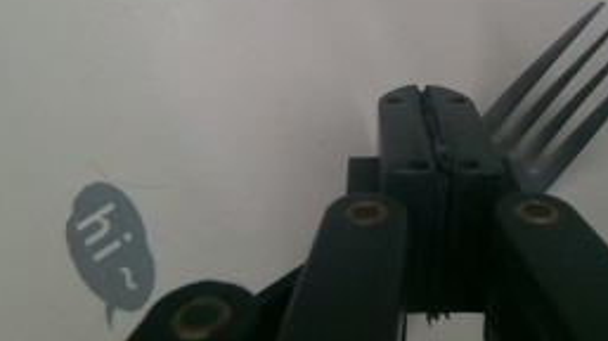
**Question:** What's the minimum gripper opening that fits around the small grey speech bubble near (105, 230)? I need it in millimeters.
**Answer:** Around 18 millimetres

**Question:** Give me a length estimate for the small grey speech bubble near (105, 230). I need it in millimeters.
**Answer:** Around 31 millimetres

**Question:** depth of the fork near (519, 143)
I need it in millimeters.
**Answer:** Around 125 millimetres

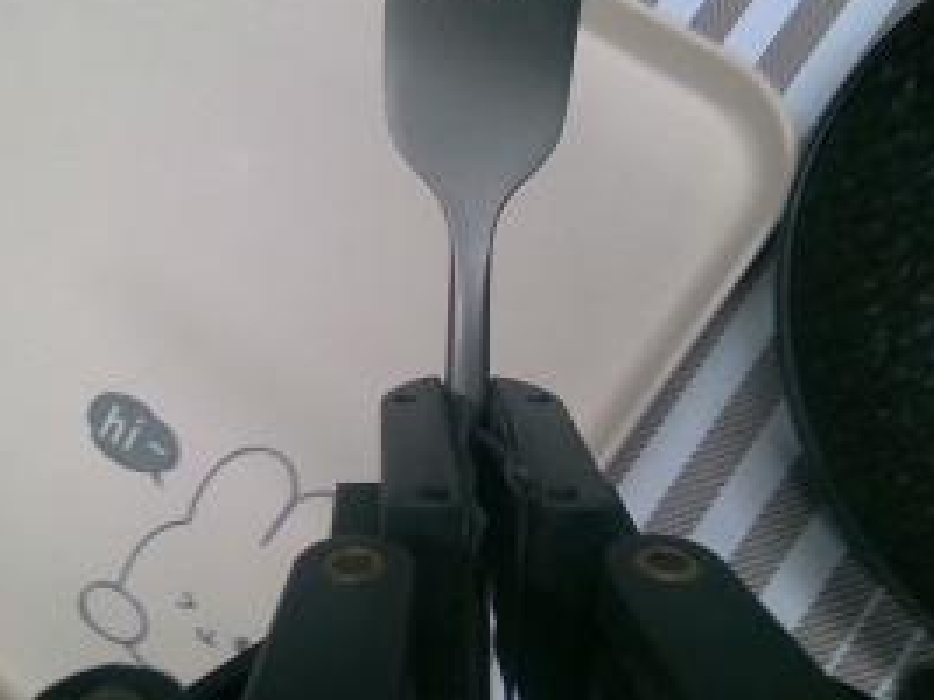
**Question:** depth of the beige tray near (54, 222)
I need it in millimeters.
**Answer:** Around 237 millimetres

